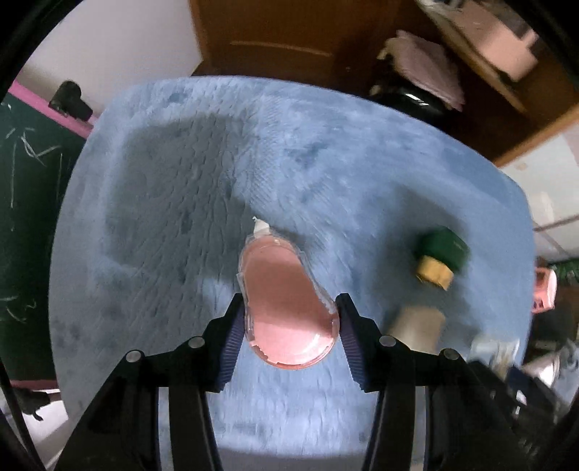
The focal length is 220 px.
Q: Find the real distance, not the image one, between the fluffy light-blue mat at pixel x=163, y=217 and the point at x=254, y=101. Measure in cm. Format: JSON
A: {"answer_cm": 13.4}
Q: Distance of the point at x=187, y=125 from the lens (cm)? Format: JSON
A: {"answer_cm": 17.0}
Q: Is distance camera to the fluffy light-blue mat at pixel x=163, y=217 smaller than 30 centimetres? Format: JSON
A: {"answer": true}
